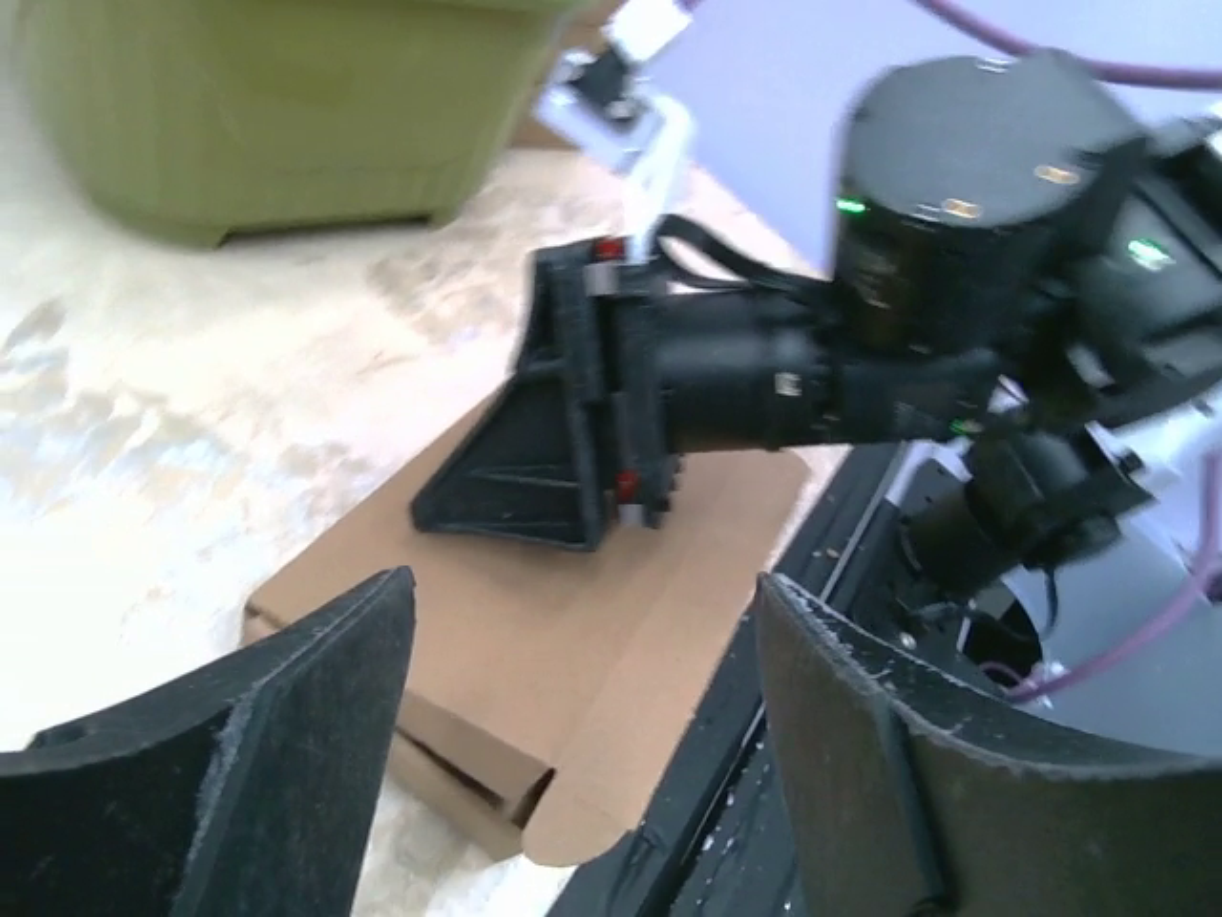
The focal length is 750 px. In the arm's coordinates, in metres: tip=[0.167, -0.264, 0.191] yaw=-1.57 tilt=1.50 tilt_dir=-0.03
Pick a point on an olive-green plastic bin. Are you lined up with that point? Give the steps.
Olive-green plastic bin: pixel (210, 119)
Spot straight below the gripper: (390, 799)
Offset right in the image ≈ -0.140 m
Offset up in the image ≈ 0.240 m
Image right, in the arm's axes = (cos(yaw), sin(yaw)) = (cos(-1.57), sin(-1.57)) = (0.001, -1.000)
Image up, in the arm's axes = (-sin(yaw), cos(yaw)) = (1.000, 0.001)
Move = offset right * image right + offset up * image up = -0.140 * (0.001, -1.000) + 0.240 * (1.000, 0.001) = (0.240, 0.140) m
New position = tip + move = (0.167, -0.264) + (0.240, 0.140) = (0.407, -0.124) m
Length of the move = sqrt(0.240^2 + 0.140^2) = 0.278 m
Lined up (within 0.02 m)? 0.278 >= 0.02, so no
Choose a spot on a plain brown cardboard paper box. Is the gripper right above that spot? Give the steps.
Plain brown cardboard paper box: pixel (562, 667)
Spot straight below the gripper: (390, 799)
Offset right in the image ≈ 0.040 m
Offset up in the image ≈ 0.033 m
Image right, in the arm's axes = (cos(yaw), sin(yaw)) = (cos(-1.57), sin(-1.57)) = (0.001, -1.000)
Image up, in the arm's axes = (-sin(yaw), cos(yaw)) = (1.000, 0.001)
Move = offset right * image right + offset up * image up = 0.040 * (0.001, -1.000) + 0.033 * (1.000, 0.001) = (0.033, -0.040) m
New position = tip + move = (0.167, -0.264) + (0.033, -0.040) = (0.200, -0.304) m
Length of the move = sqrt(0.033^2 + (-0.040)^2) = 0.052 m
Lined up (within 0.02 m)? 0.052 >= 0.02, so no
